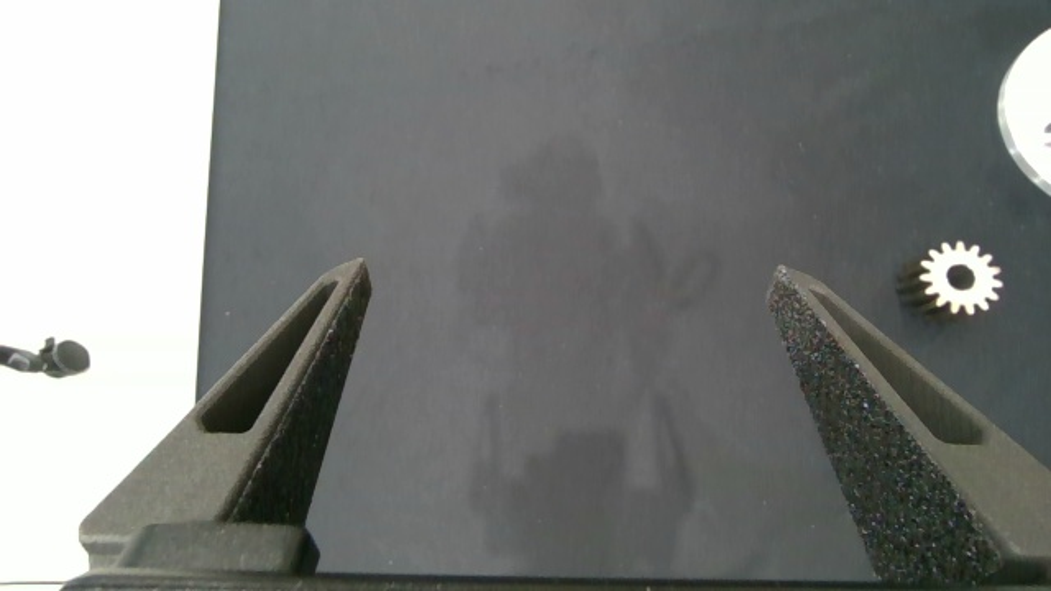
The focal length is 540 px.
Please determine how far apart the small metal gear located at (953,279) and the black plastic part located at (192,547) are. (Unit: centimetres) 37.8 centimetres
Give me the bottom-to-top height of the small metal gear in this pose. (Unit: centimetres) 2.8 centimetres
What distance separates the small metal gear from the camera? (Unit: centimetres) 30.5 centimetres
